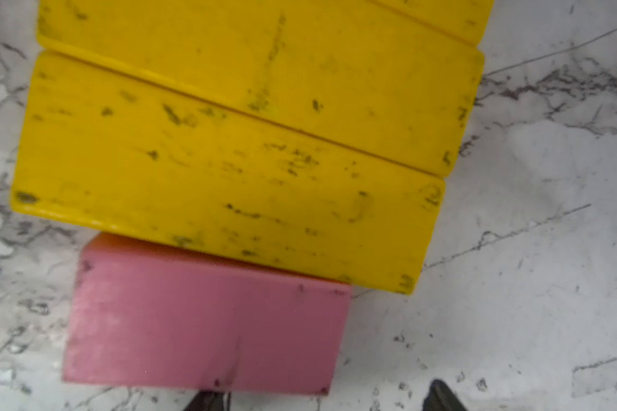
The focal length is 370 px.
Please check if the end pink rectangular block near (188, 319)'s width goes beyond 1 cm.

yes

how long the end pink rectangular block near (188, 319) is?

5.9 cm

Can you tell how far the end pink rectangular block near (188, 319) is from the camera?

8.2 cm

